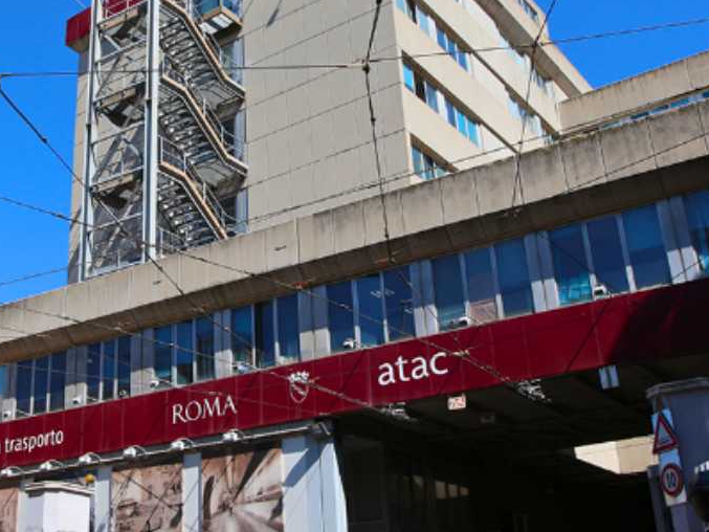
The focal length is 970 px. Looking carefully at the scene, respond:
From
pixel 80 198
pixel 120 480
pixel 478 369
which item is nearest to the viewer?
pixel 478 369

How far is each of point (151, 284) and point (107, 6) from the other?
20564 millimetres

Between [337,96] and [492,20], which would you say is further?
[492,20]

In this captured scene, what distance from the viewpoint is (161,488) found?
2464 centimetres

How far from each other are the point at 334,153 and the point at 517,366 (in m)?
14.6

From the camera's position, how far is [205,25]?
39.3 metres

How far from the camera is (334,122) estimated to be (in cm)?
3390

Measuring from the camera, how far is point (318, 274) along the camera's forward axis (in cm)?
2417

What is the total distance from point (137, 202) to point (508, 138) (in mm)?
15378

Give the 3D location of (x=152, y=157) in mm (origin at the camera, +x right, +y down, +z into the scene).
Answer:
(-7446, -3998, 35137)

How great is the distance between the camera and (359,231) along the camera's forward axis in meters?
23.6

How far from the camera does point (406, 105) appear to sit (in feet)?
106

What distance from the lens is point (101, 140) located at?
39906mm

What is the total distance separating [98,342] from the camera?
27.9 m

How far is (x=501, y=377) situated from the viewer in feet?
68.9

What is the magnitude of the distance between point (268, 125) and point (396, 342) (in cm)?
1644

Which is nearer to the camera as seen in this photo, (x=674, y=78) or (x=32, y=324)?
(x=32, y=324)

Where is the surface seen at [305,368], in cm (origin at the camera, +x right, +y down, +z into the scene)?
(-118, 243, 2309)

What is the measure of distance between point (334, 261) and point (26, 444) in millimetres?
11099

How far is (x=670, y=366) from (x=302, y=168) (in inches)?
686

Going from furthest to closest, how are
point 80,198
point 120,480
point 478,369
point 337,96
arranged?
point 80,198 → point 337,96 → point 120,480 → point 478,369

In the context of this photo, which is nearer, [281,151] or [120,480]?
[120,480]

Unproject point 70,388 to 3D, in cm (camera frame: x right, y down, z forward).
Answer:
(-832, 358, 2789)
